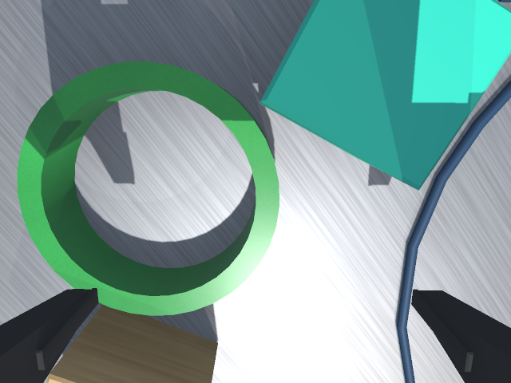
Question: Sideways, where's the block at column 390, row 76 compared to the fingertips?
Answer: right by 0.031 m

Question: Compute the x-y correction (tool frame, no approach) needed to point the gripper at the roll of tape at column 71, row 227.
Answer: left by 0.073 m; up by 0.010 m

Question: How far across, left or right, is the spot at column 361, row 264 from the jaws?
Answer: right by 0.047 m

